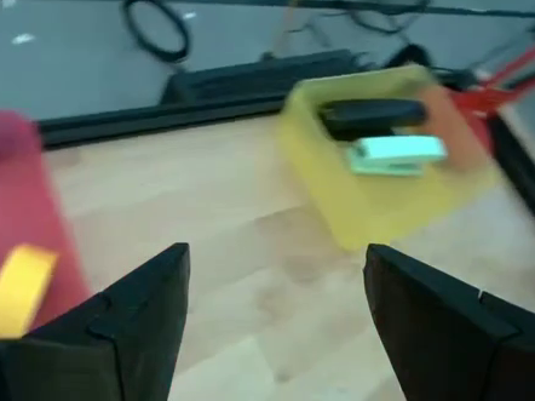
Question: What is the forward (approach-axis) distance from the jaw tips to the mint-green stapler at pixel x=398, y=155 (cm)? Tell me briefly.
Answer: 35.9 centimetres forward.

Question: Tell me how far into the scene the black stapler at pixel x=370, y=115 sits, measured from the camera. Report lengths in cm. Tell me briefly.
Answer: Looks like 47.4 centimetres.

Question: In the left-right direction, how far is the mint-green stapler at pixel x=398, y=155 from the fingers (cm)? Tell me briefly.
Answer: Close to 18.2 centimetres to the right.

Question: Is the black stapler at pixel x=370, y=115 on the left or right of the gripper as seen in the photo? Tell me briefly.
Answer: My answer: right.

